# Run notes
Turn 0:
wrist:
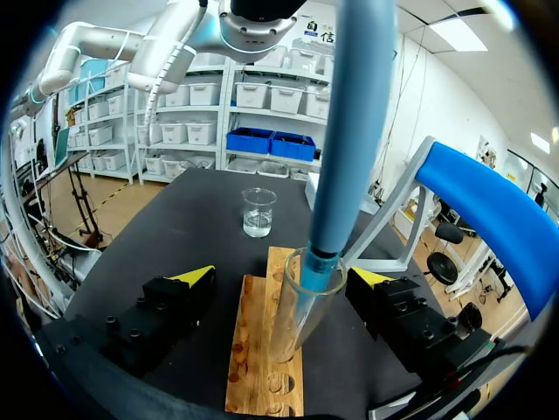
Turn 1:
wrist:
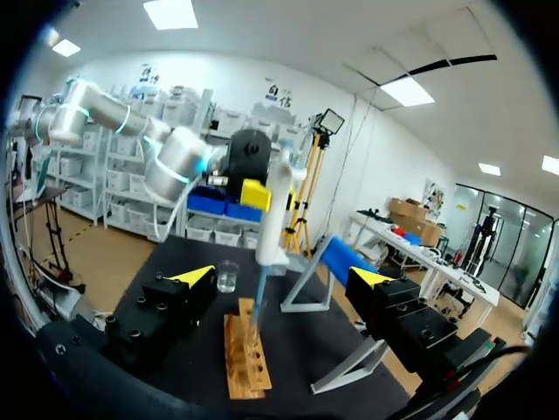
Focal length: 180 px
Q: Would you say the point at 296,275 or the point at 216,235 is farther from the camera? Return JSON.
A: {"value": "point at 216,235"}
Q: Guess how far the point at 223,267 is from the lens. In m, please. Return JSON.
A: {"value_m": 0.53}
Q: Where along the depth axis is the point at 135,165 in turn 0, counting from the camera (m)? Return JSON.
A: {"value_m": 1.93}
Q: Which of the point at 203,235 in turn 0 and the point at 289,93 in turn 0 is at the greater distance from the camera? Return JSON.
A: {"value": "point at 289,93 in turn 0"}
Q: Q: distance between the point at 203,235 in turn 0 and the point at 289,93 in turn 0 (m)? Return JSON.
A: {"value_m": 1.45}
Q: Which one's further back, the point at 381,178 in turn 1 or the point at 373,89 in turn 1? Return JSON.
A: {"value": "point at 381,178 in turn 1"}
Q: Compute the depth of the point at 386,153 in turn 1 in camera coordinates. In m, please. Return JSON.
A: {"value_m": 2.86}
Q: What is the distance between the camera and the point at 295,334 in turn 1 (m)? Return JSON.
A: {"value_m": 0.41}
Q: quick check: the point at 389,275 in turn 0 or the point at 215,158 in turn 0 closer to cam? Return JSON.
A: {"value": "point at 389,275 in turn 0"}
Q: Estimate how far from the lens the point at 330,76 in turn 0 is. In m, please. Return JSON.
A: {"value_m": 1.36}
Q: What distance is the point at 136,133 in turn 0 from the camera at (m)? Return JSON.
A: {"value_m": 1.55}
